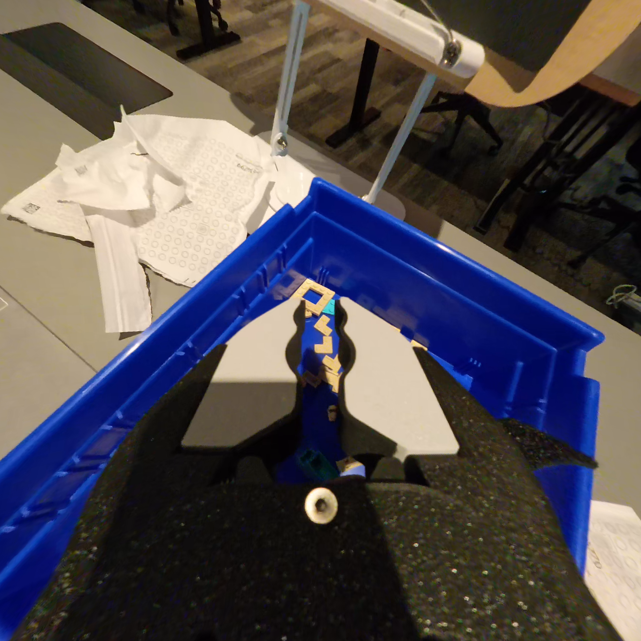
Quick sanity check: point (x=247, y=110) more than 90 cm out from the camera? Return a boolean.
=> false
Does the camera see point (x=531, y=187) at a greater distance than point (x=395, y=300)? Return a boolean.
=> true
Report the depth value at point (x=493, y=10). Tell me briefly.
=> It's roughly 16.3 cm from the lens.
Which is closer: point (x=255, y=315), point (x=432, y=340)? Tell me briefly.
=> Point (x=255, y=315) sits closer.
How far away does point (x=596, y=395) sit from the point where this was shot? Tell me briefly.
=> Approximately 14.5 cm.
